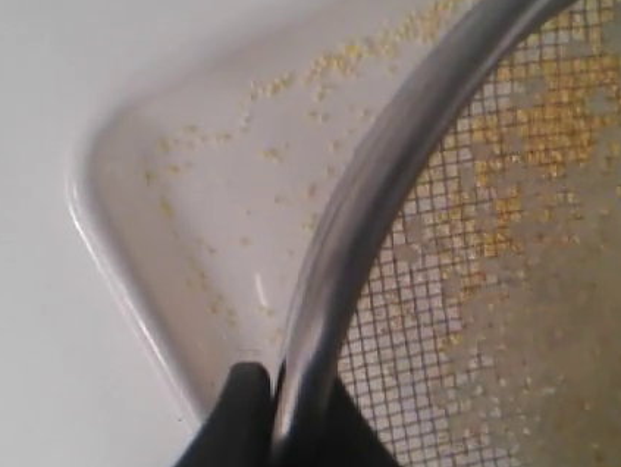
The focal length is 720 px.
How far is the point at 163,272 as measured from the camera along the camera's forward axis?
20.9cm

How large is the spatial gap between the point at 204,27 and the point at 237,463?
5.91 inches

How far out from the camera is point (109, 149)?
0.668ft

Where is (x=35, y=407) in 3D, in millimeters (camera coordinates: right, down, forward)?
(-80, 51, 209)

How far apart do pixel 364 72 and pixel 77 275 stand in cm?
10.3

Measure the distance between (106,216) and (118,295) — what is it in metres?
0.024

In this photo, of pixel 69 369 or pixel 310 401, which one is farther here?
pixel 69 369

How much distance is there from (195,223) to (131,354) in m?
0.043

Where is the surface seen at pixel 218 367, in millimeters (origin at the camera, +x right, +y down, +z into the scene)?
(-28, 40, 214)

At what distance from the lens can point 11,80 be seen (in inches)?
7.73

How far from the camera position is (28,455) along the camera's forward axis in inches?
8.28

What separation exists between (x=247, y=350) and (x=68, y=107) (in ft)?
0.286

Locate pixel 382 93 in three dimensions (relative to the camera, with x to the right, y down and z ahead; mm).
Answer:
(21, -42, 216)

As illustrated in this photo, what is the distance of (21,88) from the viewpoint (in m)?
0.197

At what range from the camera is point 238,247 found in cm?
21.3

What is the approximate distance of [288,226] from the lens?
21.5 centimetres

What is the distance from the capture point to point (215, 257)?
0.212 m

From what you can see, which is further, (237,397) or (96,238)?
(96,238)

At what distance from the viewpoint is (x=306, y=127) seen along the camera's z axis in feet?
0.701

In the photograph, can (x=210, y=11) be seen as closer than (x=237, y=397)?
No
